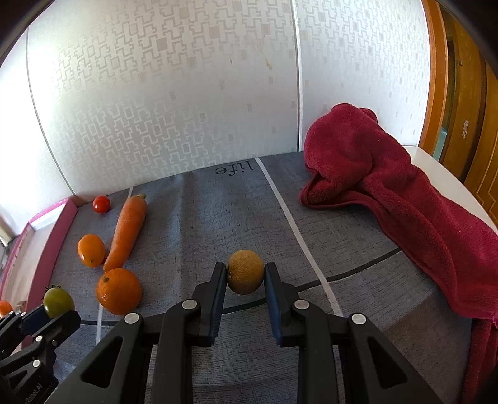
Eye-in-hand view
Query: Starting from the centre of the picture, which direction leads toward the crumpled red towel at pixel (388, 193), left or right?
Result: right
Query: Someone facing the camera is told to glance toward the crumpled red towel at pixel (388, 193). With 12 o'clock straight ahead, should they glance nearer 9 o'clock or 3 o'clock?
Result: 9 o'clock
